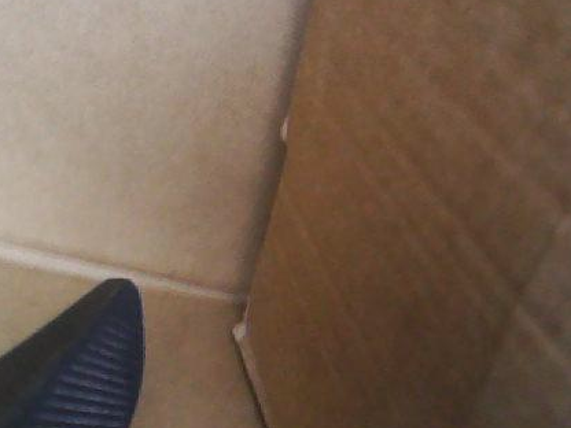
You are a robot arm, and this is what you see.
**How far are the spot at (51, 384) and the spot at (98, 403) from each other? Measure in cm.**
It comes to 1.7 cm.

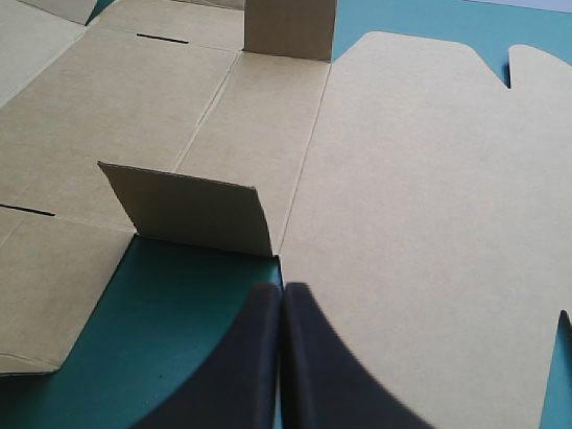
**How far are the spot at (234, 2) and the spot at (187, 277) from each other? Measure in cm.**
It comes to 39.4 cm.

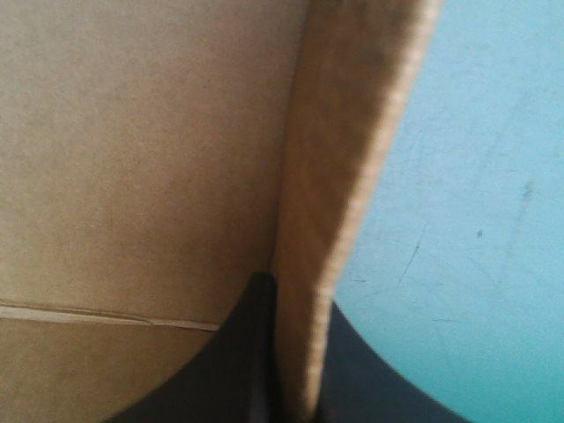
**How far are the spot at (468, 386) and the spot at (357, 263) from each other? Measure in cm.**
It comes to 9.9 cm.

